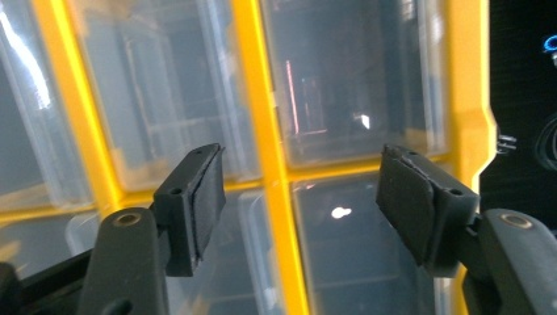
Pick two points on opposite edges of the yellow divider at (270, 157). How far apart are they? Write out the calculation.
Real span ≈ 1.3 cm
Edges: (259, 159), (283, 155)
Span in the image = sqrt((283 - 259)^2 + (159 - 155)^2) = 24 px
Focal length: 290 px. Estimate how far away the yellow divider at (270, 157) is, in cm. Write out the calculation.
Depth = focal length * real span / span in the image = 290 * 1.3 / 24 = 15.7 cm
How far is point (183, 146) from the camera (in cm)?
15.5
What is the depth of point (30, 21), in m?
0.13
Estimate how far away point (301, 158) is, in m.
0.15
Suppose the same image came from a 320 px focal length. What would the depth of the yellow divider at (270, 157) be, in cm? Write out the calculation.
Depth = focal length * real span / span in the image = 320 * 1.3 / 24 = 17.3 cm
